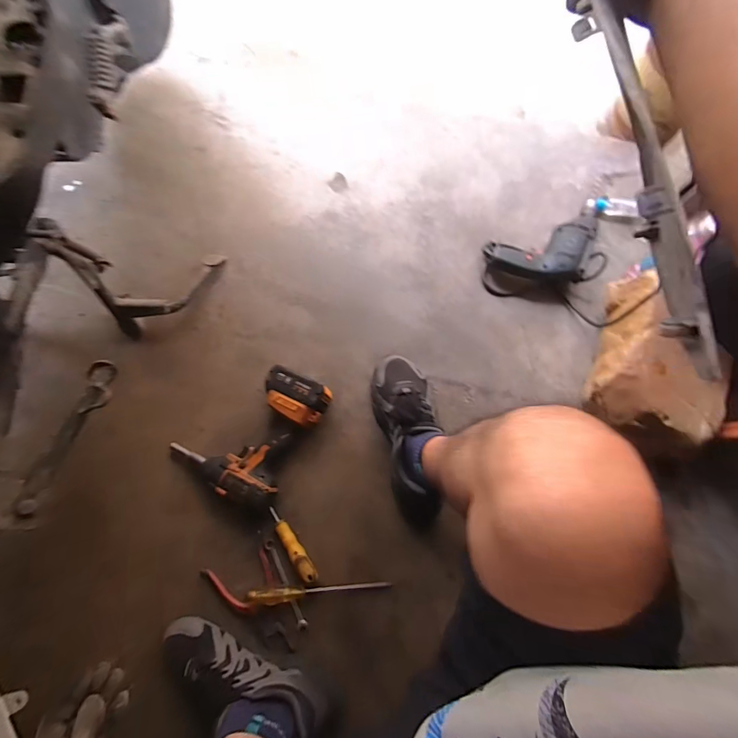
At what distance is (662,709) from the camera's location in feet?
0.569

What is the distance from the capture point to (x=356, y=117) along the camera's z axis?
3.293 feet

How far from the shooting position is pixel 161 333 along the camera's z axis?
799mm

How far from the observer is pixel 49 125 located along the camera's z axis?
14.33 inches

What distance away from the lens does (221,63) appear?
1.017m

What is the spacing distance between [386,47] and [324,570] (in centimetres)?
131.4

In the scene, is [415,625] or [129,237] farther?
[129,237]

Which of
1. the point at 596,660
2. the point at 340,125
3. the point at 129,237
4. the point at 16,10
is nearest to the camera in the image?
the point at 596,660

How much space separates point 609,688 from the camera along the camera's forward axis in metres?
0.197

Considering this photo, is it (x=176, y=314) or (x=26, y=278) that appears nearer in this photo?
(x=26, y=278)

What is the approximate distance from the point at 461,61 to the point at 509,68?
0.132 metres

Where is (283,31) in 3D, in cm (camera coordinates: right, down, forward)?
(-23.7, -93.9, 108.9)

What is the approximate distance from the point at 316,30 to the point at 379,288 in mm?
839

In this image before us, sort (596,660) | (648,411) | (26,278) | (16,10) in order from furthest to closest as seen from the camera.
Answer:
(648,411) → (26,278) → (16,10) → (596,660)

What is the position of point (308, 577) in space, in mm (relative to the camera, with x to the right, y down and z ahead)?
(-101, 344, 647)

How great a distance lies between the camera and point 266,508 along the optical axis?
661 millimetres

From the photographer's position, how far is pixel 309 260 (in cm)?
83.6

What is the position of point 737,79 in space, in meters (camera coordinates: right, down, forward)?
(0.213, -0.168, 0.226)

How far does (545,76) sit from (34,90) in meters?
1.163

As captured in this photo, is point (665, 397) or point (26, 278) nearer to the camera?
point (26, 278)

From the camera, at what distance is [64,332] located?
32.22 inches

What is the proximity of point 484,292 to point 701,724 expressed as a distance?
739 mm

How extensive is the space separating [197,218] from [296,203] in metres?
0.222
